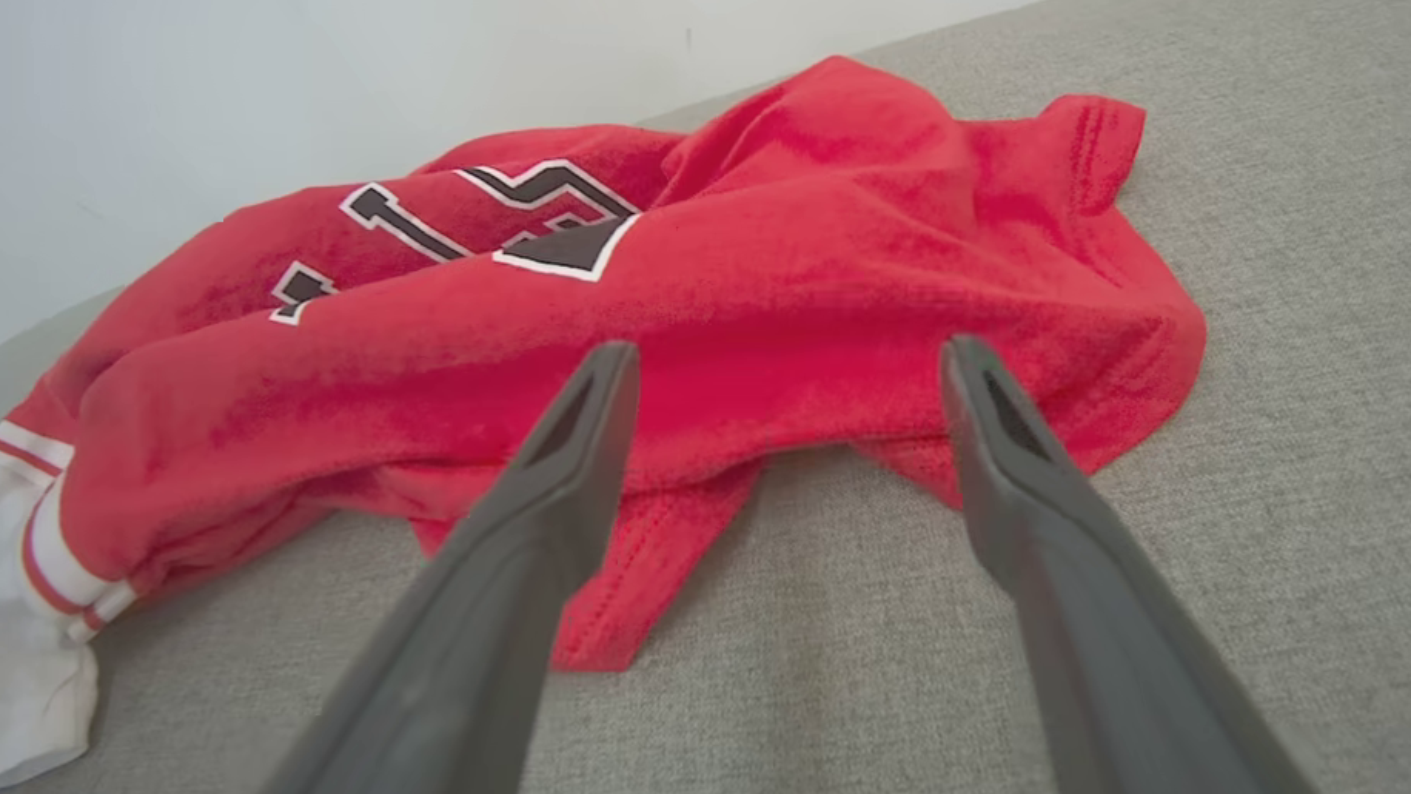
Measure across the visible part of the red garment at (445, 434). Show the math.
Actual size ≈ 32.2 cm
Edges: (23, 558), (1135, 232)
Apparent size = √((1135 - 23)² + (558 - 232)²) = 1159 px
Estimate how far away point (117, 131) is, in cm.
62.6
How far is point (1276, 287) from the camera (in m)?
0.196
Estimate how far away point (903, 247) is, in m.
0.180
